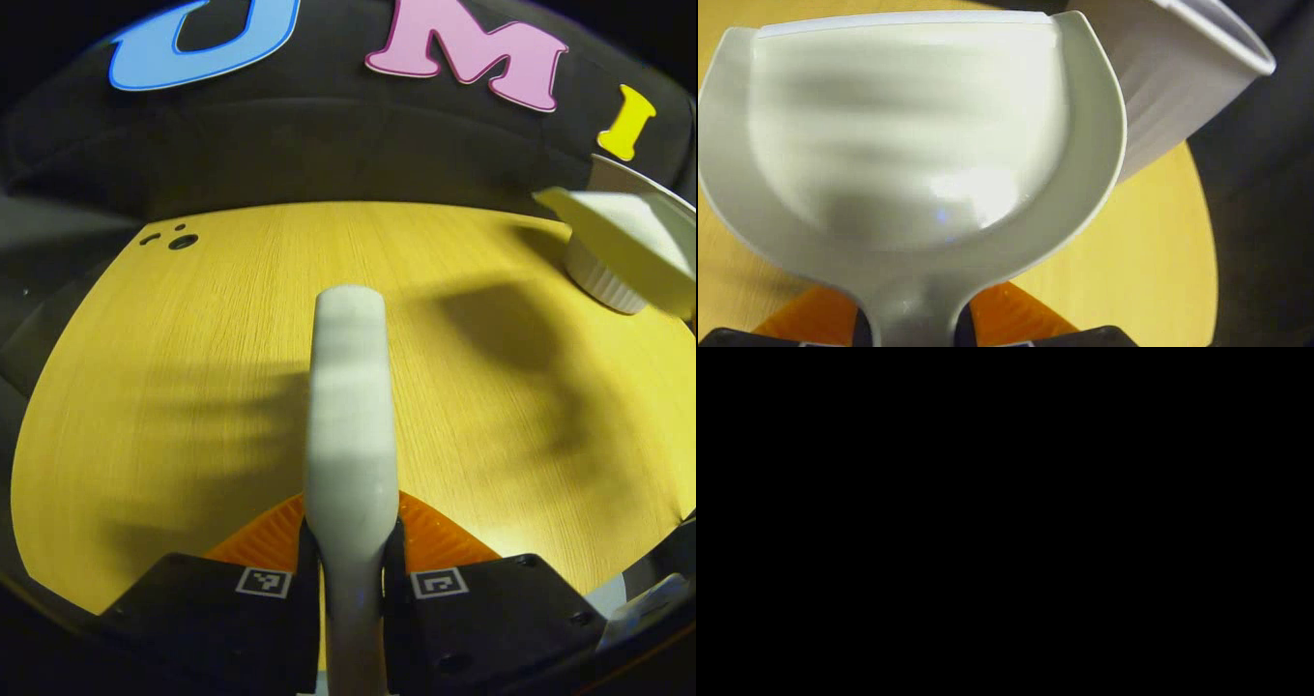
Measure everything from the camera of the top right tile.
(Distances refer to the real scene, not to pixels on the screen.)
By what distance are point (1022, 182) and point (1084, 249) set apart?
0.616ft

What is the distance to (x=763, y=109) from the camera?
125 millimetres

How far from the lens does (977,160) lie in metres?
0.151

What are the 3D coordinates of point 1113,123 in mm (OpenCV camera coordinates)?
(47, -22, 135)

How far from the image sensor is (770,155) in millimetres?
123

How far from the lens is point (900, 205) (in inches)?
5.49

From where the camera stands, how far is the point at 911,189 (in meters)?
0.142

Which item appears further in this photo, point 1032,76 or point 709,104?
point 1032,76

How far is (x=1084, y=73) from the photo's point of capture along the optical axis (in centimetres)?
15.6

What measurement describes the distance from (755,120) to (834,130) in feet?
0.141

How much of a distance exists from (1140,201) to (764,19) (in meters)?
0.552

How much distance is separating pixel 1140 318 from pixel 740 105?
1.286ft

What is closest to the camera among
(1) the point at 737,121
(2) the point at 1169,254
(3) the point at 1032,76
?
(1) the point at 737,121

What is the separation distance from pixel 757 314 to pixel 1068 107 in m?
0.272

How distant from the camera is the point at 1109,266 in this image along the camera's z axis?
30.8cm

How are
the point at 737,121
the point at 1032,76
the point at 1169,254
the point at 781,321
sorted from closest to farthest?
the point at 781,321 < the point at 737,121 < the point at 1032,76 < the point at 1169,254

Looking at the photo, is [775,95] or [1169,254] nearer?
[775,95]

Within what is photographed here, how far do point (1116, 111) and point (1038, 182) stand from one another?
51mm

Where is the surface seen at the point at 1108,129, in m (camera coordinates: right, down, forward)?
(0.045, -0.019, 0.136)

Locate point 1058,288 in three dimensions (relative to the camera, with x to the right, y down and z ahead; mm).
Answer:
(53, 118, 279)

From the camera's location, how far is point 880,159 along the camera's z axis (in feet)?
0.463

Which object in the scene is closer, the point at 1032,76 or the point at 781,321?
the point at 781,321

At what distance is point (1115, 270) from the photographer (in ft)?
1.012
